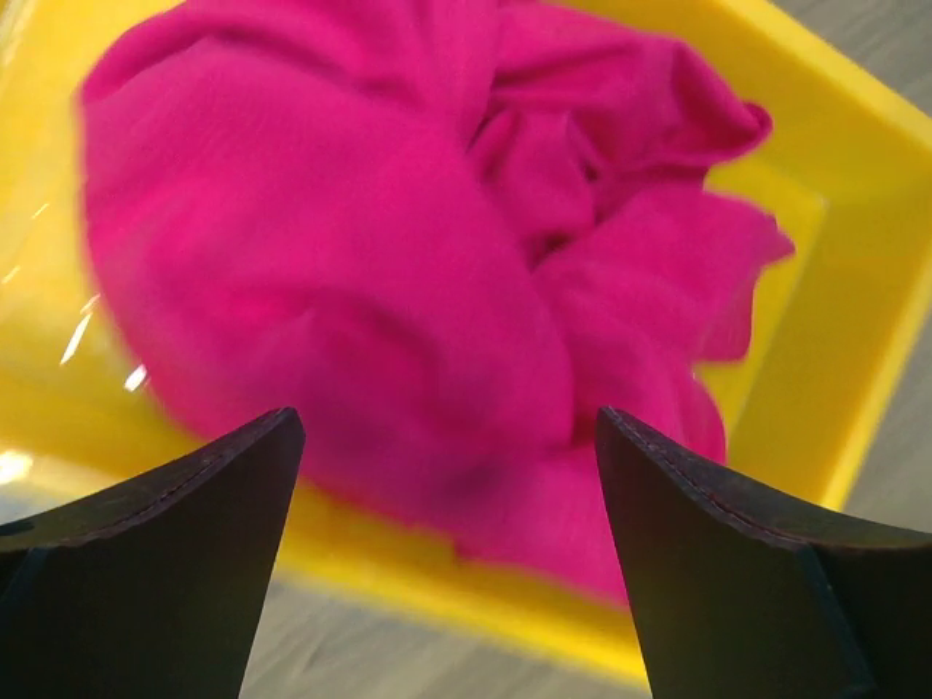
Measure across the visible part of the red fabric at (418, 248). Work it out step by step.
Actual size ≈ 27.8 cm
Edges: (85, 142), (744, 353)
Size in pixels = √((744 − 85)² + (353 − 142)²) = 692 px
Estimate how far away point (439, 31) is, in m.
0.186
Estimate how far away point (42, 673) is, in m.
0.065
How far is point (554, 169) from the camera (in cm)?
21.1
